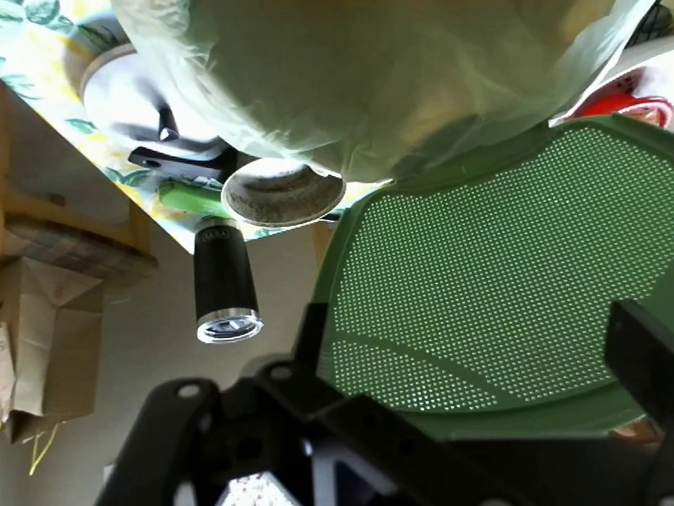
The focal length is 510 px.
Could you estimate how far the black tumbler located at (224,270) is from the camera (cm)?
Answer: Its depth is about 73.9 cm.
Quick one: depth of the spot at pixel (481,275) (cm)?
Answer: It's about 30.9 cm away.
Now find how far the black tumbler located at (224,270) is from the spot at pixel (16,179). I need it in cm.
Answer: Best guess: 125.1 cm.
Along the viewing direction, how far away is the spot at pixel (185,128) (cm)?
Answer: It's about 56.7 cm away.
